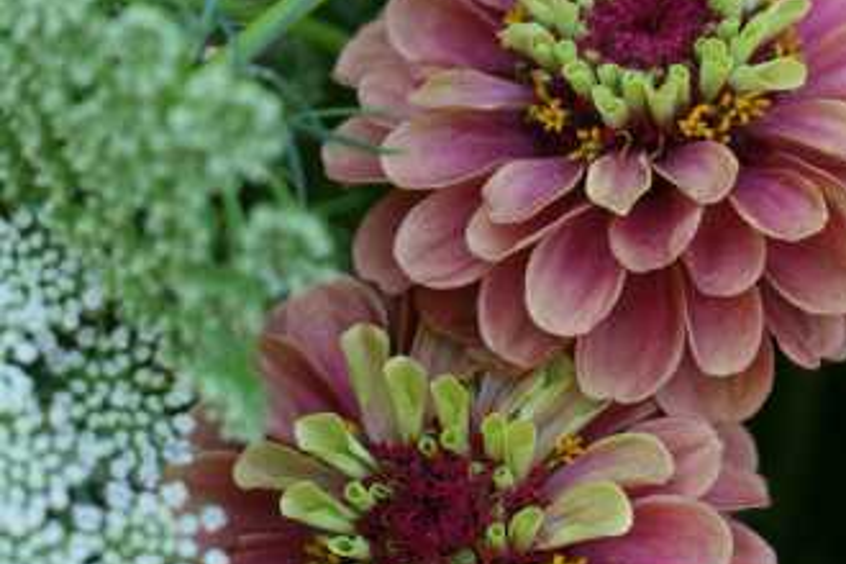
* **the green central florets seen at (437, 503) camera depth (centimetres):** 34.8
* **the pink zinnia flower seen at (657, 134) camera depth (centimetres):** 35.7
